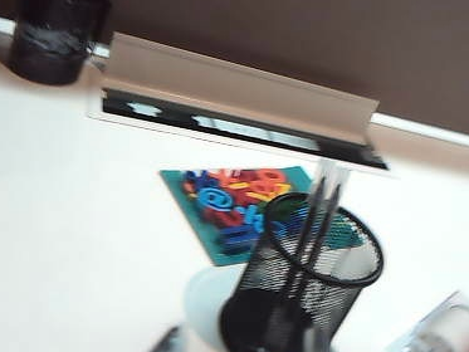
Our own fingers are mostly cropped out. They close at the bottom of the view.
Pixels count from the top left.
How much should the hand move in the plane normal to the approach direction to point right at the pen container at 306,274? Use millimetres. 10 millimetres right, then 173 millimetres down.
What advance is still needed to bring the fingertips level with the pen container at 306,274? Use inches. 7.8 inches.
